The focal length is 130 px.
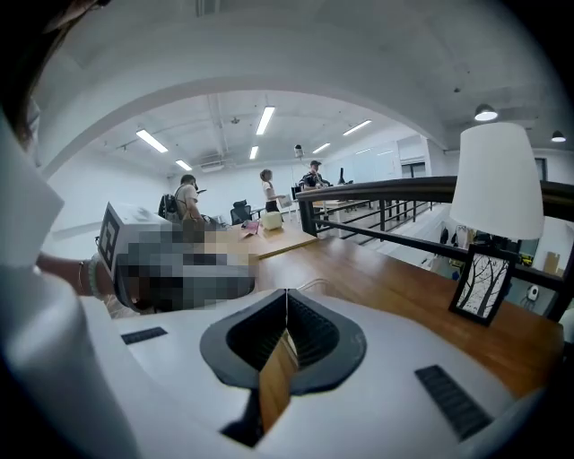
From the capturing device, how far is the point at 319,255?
576 mm

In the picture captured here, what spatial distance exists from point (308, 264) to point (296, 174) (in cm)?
581.0

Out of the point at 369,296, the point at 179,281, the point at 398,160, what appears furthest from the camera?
the point at 398,160

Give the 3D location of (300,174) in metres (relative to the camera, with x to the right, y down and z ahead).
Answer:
(0.616, -2.292, 5.786)

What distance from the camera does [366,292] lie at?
31.3 centimetres

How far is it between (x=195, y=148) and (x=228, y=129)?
4.992ft

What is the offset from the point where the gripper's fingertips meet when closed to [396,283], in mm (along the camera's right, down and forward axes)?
(321, 112, 197)

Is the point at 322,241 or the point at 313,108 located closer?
the point at 322,241

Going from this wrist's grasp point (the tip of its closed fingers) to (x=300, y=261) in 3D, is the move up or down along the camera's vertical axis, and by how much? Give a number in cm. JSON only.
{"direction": "down", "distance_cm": 10.0}

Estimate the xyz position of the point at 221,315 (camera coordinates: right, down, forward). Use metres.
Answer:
(-0.036, 0.050, 0.064)

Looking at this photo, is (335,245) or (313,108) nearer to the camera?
(335,245)

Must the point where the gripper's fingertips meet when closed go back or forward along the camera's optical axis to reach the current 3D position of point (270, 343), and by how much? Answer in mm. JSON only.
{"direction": "back", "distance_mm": 22}

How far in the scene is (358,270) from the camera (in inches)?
16.44

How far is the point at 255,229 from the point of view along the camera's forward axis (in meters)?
1.120

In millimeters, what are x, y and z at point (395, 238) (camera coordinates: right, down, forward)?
(470, 57, 491)

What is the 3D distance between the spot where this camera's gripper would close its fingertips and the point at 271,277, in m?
0.411

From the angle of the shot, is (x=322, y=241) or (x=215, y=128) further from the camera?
(x=215, y=128)

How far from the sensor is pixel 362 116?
3383 mm

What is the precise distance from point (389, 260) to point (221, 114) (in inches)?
173.13

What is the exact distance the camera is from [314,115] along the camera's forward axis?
3447 mm

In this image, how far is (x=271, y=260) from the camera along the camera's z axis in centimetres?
62.7

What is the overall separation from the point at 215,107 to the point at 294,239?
3792 millimetres

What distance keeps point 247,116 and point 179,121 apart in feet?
6.087

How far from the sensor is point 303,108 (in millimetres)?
3129

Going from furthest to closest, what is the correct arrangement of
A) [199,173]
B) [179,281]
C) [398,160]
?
[199,173] → [398,160] → [179,281]

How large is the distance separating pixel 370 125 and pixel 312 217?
5195 mm

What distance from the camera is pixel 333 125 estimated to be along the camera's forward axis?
159.94 inches
